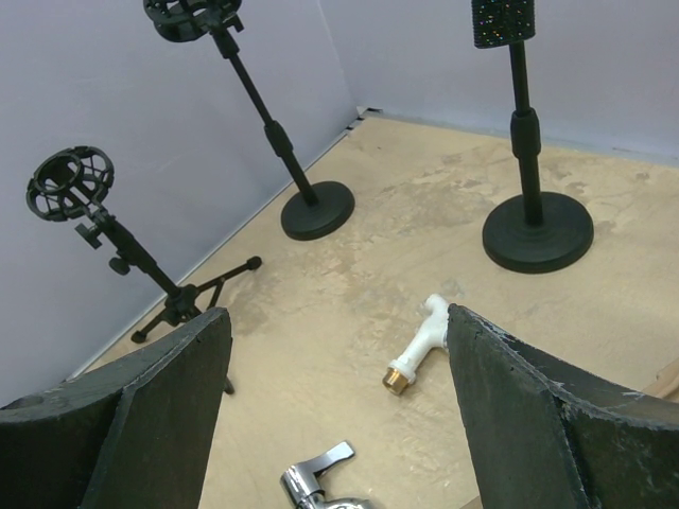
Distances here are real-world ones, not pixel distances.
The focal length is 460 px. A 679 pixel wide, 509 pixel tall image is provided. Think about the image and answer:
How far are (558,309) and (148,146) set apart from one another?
0.556 metres

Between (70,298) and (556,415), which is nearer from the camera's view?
(556,415)

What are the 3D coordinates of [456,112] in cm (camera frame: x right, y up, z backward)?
(17.7, 21.4, -70.0)

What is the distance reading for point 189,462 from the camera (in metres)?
0.108

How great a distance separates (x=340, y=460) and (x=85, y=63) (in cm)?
54.6

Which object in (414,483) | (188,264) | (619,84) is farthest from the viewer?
(188,264)

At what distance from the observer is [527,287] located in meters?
0.452

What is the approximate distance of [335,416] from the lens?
432 mm

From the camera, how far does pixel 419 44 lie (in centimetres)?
66.6

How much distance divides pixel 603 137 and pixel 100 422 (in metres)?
0.628

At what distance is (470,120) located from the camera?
68.4 cm

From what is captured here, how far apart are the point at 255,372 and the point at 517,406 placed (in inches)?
17.48

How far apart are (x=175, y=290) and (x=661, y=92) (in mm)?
569

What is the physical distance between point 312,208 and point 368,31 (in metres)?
0.303

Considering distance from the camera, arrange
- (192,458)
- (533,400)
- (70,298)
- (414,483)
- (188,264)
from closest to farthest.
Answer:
(533,400) < (192,458) < (414,483) < (70,298) < (188,264)

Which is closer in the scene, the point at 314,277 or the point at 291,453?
the point at 291,453

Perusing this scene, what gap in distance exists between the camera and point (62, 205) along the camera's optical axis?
18.88 inches

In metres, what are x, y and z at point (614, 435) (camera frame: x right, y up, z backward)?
(0.036, -0.024, -0.059)

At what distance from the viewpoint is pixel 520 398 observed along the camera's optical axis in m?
0.089

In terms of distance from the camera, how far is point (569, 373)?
0.292 ft

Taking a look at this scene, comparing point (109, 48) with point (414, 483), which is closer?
point (414, 483)

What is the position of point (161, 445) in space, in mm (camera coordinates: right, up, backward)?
(-36, -39, -92)

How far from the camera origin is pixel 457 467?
0.362 m
